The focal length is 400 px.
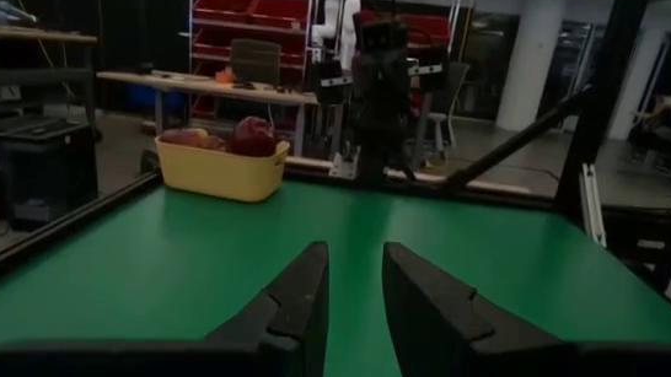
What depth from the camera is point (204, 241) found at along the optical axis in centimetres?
50.1

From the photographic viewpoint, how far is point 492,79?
470.8 centimetres

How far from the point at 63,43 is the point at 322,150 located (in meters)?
2.382

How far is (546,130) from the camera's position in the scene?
723 mm

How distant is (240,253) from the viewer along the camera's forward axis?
1.589 feet

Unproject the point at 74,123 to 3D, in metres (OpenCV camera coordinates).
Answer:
(-1.531, -0.381, 2.277)

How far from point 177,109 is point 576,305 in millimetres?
3747

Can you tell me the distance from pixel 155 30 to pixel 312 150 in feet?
6.585

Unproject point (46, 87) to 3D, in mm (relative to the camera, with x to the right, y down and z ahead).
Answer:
(-2535, -882, 3393)

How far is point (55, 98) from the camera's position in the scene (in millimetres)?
3492

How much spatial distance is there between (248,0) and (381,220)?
3457 millimetres

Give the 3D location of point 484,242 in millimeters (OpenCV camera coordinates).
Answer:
(220, 80, 590)

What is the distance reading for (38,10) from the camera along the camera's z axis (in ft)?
12.403

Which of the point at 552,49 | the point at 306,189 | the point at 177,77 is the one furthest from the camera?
the point at 552,49

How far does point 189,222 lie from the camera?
1.792ft

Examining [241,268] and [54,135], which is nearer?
[241,268]

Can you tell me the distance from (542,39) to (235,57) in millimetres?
3453

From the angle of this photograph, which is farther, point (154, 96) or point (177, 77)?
point (154, 96)

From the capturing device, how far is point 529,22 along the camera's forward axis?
4499mm

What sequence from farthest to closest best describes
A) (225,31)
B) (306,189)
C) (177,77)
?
(225,31)
(177,77)
(306,189)

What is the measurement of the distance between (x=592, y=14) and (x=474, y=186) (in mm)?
4916

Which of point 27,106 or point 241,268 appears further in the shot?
point 27,106

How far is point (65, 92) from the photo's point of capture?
11.567 feet
